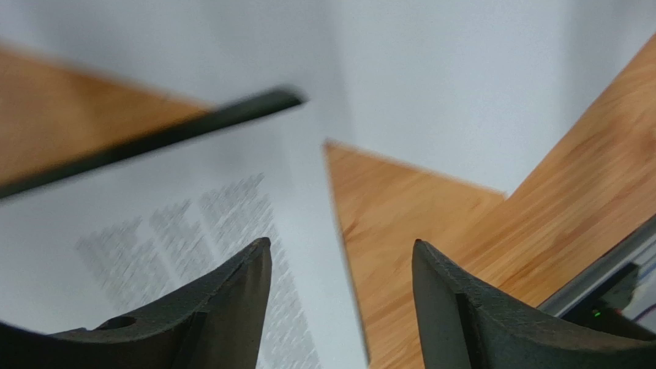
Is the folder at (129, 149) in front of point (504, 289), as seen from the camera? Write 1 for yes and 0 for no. 1
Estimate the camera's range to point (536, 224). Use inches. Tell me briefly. In this image, the depth of point (536, 224) is roughly 13 inches.
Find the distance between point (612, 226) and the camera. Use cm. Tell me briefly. Point (612, 226) has a depth from the camera of 41 centimeters.
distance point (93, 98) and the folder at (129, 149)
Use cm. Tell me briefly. Point (93, 98) and the folder at (129, 149) sit about 2 centimeters from each other.
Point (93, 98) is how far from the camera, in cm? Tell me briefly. The estimated depth of point (93, 98) from the camera is 15 centimeters.
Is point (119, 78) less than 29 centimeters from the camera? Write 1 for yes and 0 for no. 1
